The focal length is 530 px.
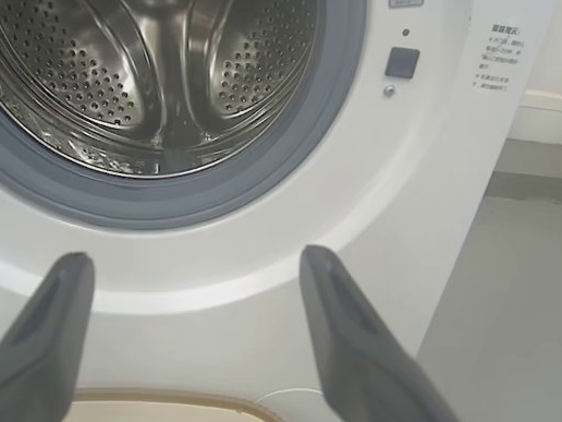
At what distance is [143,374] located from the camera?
511 millimetres

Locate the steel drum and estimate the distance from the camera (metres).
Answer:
(146, 7), 0.686 metres

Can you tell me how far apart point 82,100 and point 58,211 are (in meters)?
0.340

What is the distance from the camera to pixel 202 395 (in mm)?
534

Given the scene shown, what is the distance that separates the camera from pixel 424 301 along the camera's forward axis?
518mm

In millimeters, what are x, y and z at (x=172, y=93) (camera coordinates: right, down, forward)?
(-153, -167, 750)

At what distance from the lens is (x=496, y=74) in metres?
0.416

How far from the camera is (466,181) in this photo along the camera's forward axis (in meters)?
0.458

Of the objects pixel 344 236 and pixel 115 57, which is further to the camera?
pixel 115 57

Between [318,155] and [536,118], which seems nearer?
[318,155]

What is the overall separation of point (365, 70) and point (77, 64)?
45.6 centimetres

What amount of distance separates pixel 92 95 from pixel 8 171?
0.345 m

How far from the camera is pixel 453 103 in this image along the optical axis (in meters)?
0.421

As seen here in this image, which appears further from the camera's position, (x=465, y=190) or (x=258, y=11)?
(x=258, y=11)

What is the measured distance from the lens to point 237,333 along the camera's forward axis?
50.2 cm

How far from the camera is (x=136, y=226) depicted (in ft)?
1.487

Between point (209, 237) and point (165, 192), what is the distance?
2.22 inches

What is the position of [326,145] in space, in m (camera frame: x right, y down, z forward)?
(0.037, -0.052, 0.444)
